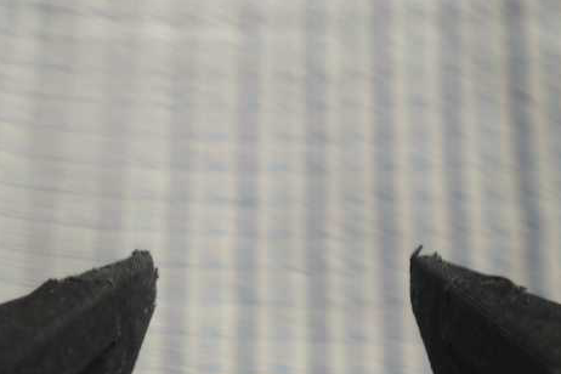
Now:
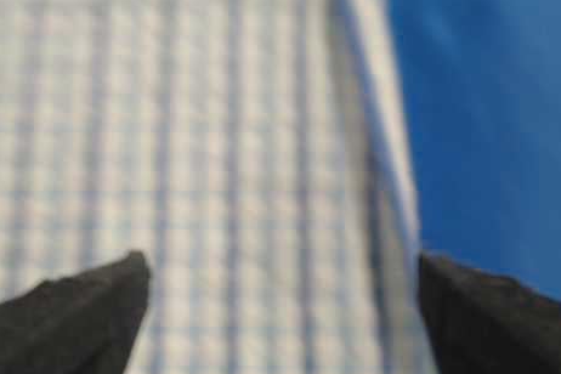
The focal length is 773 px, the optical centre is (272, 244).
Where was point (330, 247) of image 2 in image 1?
hidden
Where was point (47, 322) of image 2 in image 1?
on the gripper
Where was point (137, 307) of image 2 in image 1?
on the gripper
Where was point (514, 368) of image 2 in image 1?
on the gripper
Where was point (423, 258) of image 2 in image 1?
on the gripper
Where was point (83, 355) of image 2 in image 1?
on the gripper
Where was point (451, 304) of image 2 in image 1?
on the gripper
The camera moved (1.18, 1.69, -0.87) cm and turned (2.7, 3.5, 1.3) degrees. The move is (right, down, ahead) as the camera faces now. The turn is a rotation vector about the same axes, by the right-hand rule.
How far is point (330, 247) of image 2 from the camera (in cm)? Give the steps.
Match in image 1: hidden, so can't triangulate
Depth ≈ 26.1 cm
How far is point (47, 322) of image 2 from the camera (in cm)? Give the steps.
Match in image 1: it moves with the camera, so can't triangulate
Depth ≈ 11.6 cm
